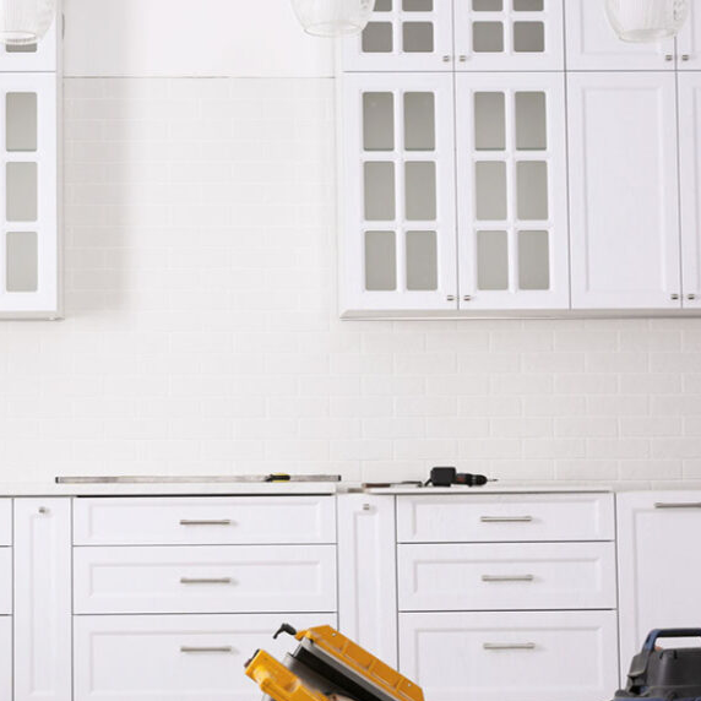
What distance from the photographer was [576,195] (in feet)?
18.0

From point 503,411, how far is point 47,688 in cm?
201

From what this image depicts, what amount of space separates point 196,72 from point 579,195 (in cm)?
161

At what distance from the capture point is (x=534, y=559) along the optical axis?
5.25m

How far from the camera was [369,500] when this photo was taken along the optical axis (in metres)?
5.27

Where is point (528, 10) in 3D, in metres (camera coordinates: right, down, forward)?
(0.67, -1.28, 5.56)

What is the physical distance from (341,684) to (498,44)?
129 inches

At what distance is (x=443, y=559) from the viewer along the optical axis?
525 centimetres

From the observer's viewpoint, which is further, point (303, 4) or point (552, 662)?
point (552, 662)

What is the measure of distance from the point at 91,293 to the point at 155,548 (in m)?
1.14

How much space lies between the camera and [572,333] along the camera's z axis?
19.2 feet

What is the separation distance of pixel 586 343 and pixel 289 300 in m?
1.19

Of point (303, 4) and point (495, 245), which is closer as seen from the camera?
point (303, 4)

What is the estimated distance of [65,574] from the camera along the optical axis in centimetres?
526

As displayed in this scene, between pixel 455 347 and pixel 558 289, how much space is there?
0.55m

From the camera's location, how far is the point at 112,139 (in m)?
5.88

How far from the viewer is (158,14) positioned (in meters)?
5.91

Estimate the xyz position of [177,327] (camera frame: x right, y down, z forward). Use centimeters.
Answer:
(-68, -9, 586)

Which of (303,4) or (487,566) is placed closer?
(303,4)

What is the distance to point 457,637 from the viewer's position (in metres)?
5.23

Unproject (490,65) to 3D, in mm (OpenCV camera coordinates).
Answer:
(526, -1067, 5538)
